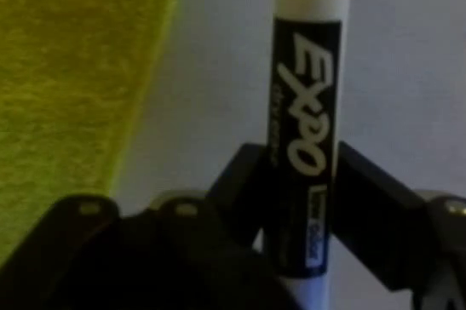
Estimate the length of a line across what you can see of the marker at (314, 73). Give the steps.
True span ≈ 1.5 cm
Edges: (271, 70), (342, 76)
Span in pixels = √((342 - 271)² + (76 - 70)²) = 71 px
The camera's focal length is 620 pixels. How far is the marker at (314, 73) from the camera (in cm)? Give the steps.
Depth = focal length · true span / span in pixels = 620 · 1.5 / 71 = 13.1 cm
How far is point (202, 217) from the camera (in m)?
0.12
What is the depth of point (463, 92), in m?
0.19
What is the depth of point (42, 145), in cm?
18.7
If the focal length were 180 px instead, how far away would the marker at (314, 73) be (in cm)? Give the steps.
Depth = focal length · true span / span in pixels = 180 · 1.5 / 71 = 3.8 cm
